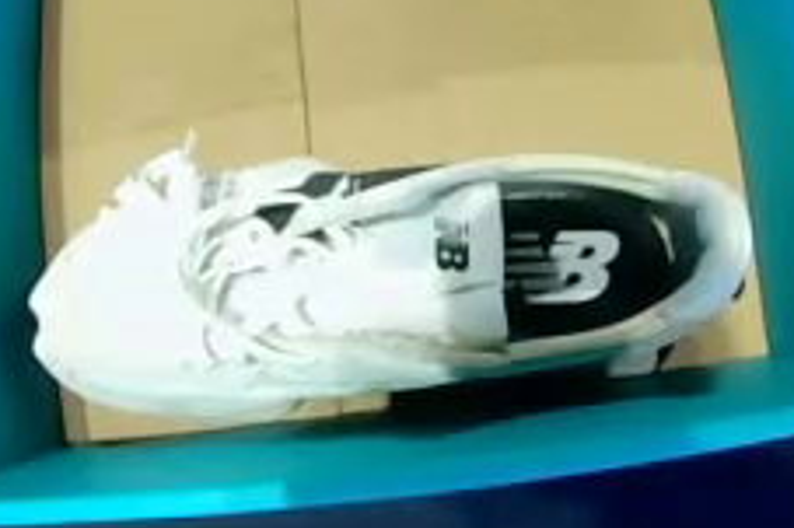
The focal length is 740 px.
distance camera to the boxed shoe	23.8 cm
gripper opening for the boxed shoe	7.6 cm
